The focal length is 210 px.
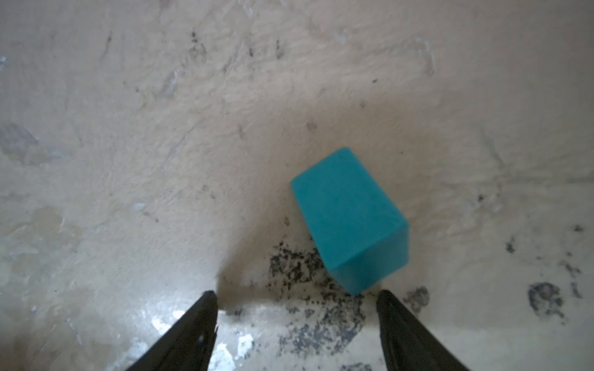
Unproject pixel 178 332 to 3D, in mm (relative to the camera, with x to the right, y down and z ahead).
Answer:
(-39, 46, 70)

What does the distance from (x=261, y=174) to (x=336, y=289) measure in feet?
0.201

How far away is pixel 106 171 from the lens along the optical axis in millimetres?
95

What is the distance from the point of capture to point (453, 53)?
89 mm

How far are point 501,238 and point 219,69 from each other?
14.5 centimetres

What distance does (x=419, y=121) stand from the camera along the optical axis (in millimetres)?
92

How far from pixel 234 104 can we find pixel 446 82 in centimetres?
9.2

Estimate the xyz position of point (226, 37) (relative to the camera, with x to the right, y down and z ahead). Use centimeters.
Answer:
(-3.0, -5.9, 8.9)

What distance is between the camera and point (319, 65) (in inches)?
3.54

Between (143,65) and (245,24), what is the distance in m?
0.047

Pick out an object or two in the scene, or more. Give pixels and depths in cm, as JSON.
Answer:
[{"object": "beige desk", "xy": [128, 128], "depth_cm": 9.3}]

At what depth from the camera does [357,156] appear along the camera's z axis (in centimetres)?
9.3

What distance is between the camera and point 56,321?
10.2cm

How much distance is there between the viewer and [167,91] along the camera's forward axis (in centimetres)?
9.2

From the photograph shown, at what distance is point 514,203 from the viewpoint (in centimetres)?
9.4
